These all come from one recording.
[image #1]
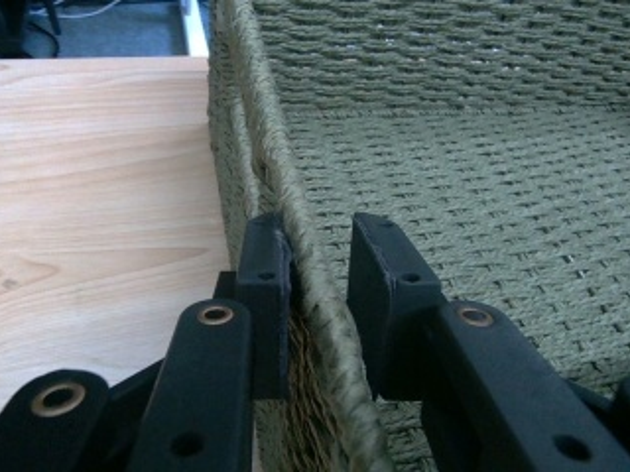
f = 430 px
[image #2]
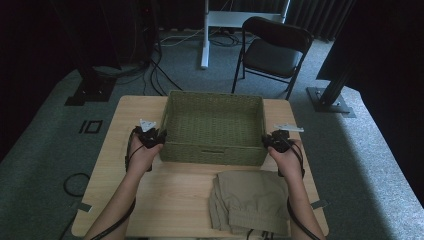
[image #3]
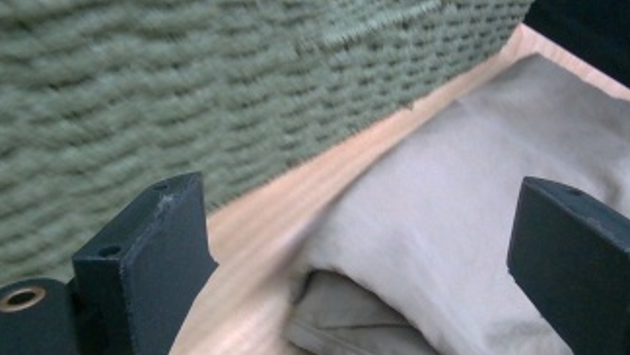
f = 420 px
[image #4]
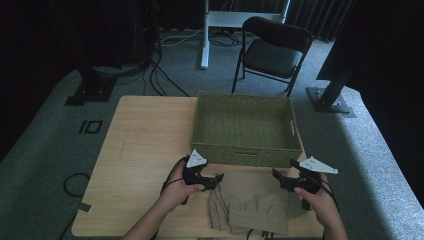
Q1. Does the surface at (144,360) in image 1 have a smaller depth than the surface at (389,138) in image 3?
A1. yes

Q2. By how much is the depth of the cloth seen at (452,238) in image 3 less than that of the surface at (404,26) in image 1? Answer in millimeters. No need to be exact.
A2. 80 mm

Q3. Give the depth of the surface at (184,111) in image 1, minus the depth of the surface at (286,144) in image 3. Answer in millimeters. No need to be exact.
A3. 92 mm

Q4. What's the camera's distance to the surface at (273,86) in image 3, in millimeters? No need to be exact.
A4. approximately 165 mm

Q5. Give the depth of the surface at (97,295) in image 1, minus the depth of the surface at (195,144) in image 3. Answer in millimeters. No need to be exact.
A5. 37 mm

